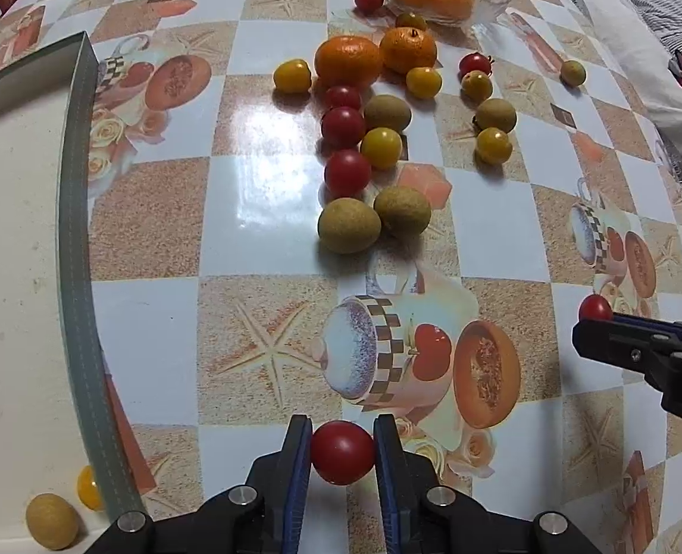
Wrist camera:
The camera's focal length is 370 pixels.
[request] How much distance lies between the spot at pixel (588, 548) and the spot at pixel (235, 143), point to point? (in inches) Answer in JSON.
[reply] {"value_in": 8.4}
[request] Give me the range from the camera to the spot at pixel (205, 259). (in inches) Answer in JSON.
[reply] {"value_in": 6.3}
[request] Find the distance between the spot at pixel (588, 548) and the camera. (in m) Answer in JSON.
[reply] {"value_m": 0.044}
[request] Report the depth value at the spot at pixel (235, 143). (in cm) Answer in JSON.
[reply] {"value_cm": 18.2}
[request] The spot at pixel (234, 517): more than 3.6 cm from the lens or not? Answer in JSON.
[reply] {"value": true}
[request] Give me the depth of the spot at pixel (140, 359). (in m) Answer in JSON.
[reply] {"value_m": 0.143}
